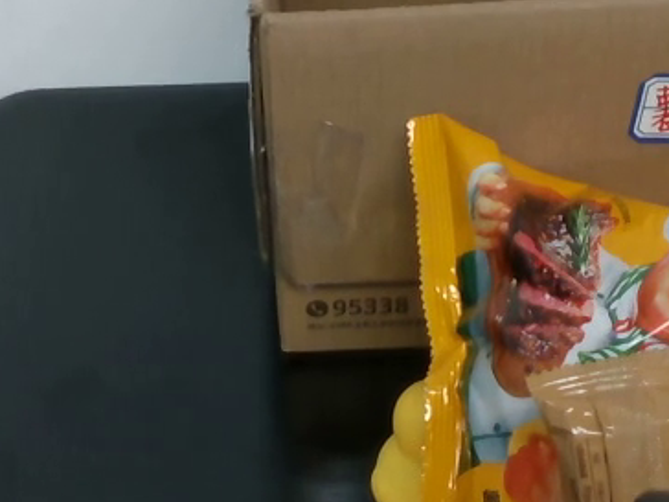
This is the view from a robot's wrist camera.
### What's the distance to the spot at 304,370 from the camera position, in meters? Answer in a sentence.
The spot at 304,370 is at a depth of 0.442 m.

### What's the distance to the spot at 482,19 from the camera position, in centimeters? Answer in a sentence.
The camera is separated from the spot at 482,19 by 35.0 cm.

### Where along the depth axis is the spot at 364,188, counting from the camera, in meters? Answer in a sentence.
The spot at 364,188 is at a depth of 0.390 m.

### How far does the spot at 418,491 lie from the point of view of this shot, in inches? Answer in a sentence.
Along the camera's viewing axis, the spot at 418,491 is 14.2 in out.

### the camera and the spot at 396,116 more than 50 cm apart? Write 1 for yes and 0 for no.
0

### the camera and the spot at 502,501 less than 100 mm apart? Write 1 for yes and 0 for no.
0

